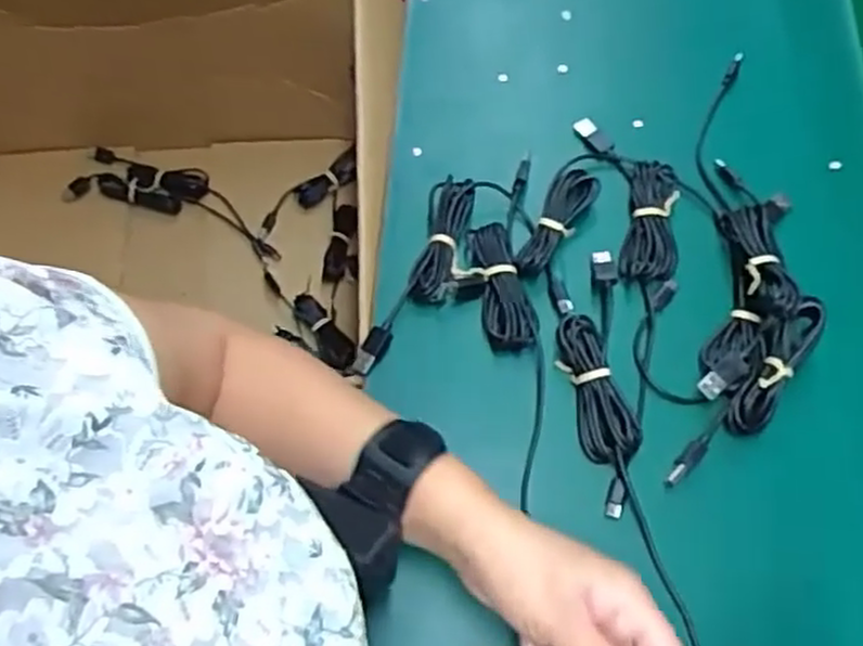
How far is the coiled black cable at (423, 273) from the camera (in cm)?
51.9
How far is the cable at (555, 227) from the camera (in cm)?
53.3
